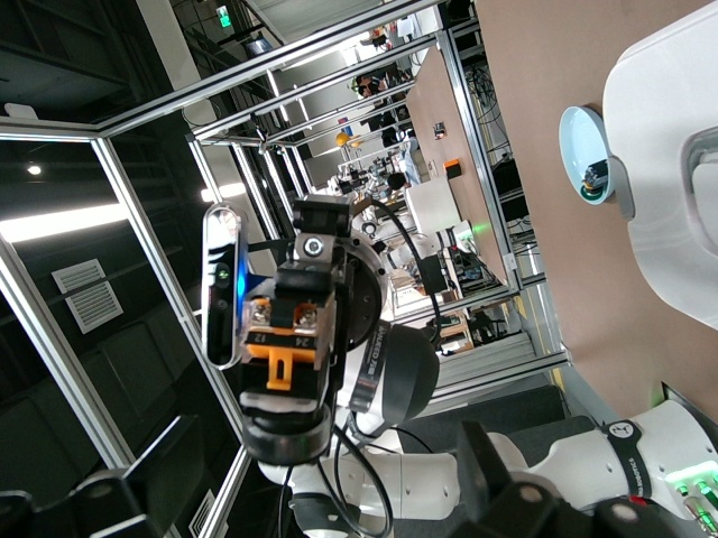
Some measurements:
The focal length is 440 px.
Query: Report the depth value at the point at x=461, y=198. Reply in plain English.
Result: From the lens, the point at x=461, y=198 is about 2.638 m away.
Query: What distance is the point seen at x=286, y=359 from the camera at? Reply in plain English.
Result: Looking through the camera, the point seen at x=286, y=359 is about 0.132 m away.
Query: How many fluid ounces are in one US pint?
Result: There are 16 US fluid ounces in one US pint.
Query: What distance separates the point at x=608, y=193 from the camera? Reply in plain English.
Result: Along the camera's viewing axis, the point at x=608, y=193 is 0.734 m out.
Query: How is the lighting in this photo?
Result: It's uneven, with bright strip lights and a well-lit tabletop against a dark ceiling area.
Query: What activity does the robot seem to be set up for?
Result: Tabletop object handling, it seems
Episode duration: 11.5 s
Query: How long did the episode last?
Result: 11.5 seconds
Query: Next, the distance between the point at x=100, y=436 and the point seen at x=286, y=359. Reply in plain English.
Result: distance from the point at x=100, y=436 to the point seen at x=286, y=359 is roughly 1.030 m
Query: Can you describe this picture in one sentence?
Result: A sideways view of a robotics workspace shows white robot arms with black joints and cables, a metal frame, and a brown tabletop with containers on it.
